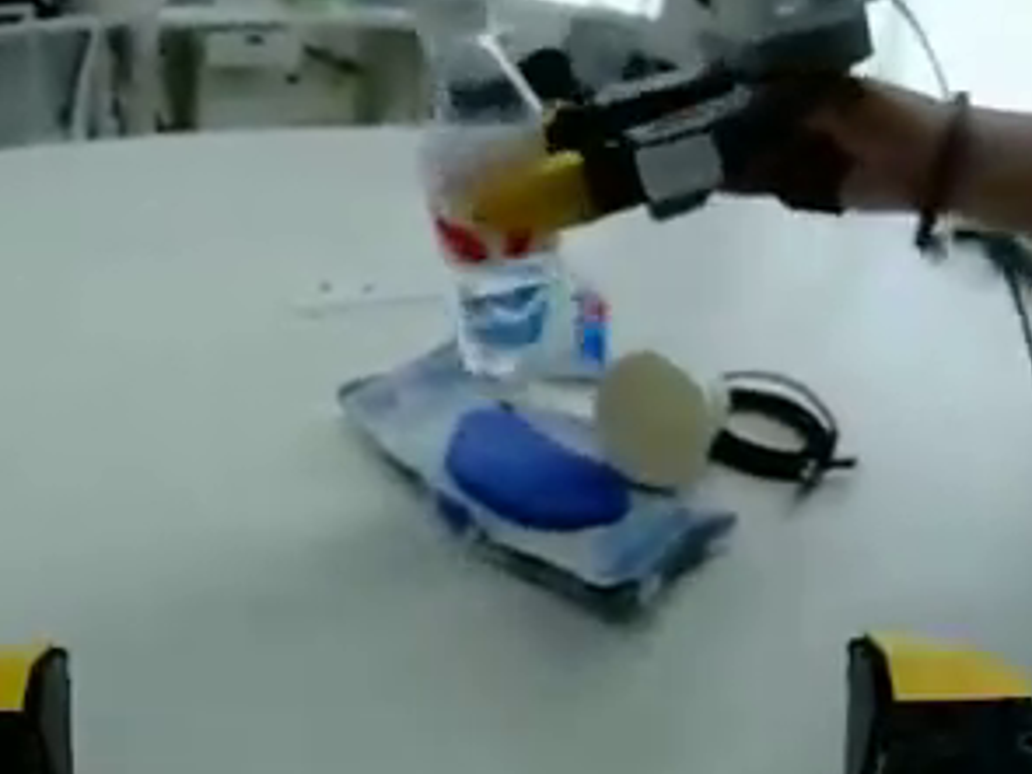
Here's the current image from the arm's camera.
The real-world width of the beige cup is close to 7.2 cm.
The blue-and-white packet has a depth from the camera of 34.5 cm.
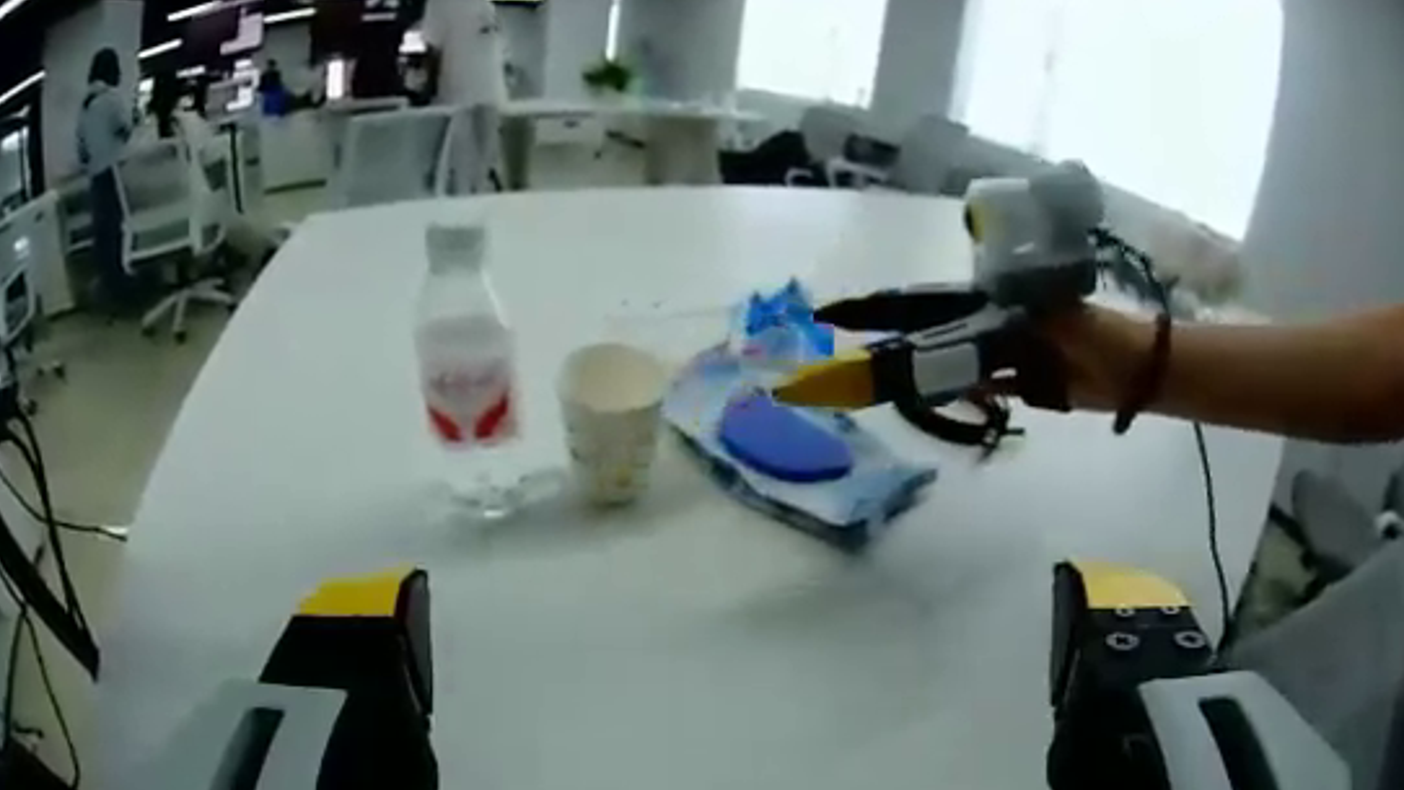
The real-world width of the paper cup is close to 5.2 cm.
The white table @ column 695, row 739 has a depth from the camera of 20.0 cm.
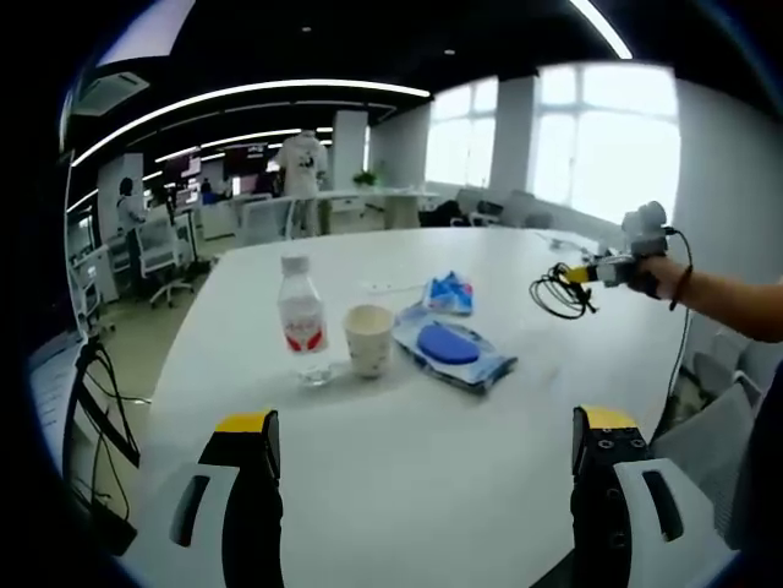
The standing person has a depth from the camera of 213.8 cm.
